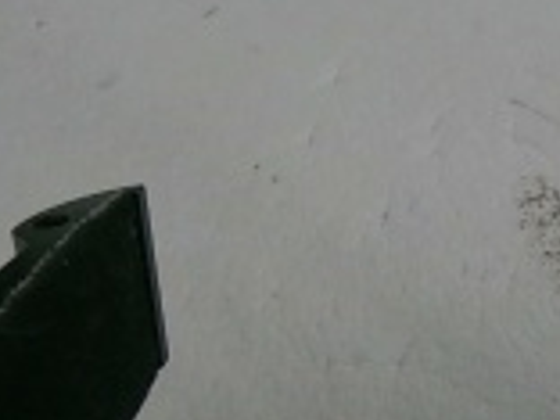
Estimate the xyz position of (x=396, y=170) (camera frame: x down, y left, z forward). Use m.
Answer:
(-0.009, -0.026, 0.169)

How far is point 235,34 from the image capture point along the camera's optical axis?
203 millimetres

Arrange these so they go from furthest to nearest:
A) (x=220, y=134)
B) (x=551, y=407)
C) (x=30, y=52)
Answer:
(x=30, y=52) > (x=220, y=134) > (x=551, y=407)

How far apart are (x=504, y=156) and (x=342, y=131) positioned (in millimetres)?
37

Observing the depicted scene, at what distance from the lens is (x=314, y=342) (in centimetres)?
15.0

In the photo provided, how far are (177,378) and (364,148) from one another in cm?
6.2

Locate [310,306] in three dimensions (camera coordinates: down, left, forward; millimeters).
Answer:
(19, -6, 154)

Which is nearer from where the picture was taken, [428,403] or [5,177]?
[428,403]

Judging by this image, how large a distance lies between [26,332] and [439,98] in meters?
0.125

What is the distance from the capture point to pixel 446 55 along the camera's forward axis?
187 mm

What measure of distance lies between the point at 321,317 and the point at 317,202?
0.089 feet

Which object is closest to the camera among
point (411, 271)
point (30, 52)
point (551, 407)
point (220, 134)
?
point (551, 407)

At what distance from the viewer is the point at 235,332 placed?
0.506ft

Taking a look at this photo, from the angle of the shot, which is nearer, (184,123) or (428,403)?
(428,403)

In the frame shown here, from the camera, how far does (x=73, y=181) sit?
18.3 cm

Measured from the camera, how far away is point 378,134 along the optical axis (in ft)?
0.578

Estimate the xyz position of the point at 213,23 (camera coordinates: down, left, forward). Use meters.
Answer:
(-0.048, 0.016, 0.207)

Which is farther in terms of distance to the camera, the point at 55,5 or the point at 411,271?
the point at 55,5

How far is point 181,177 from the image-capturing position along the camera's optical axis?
0.179m

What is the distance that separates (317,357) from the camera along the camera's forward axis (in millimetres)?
148

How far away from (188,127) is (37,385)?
0.116 meters

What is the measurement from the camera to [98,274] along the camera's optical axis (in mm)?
88

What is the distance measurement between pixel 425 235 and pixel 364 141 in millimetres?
29
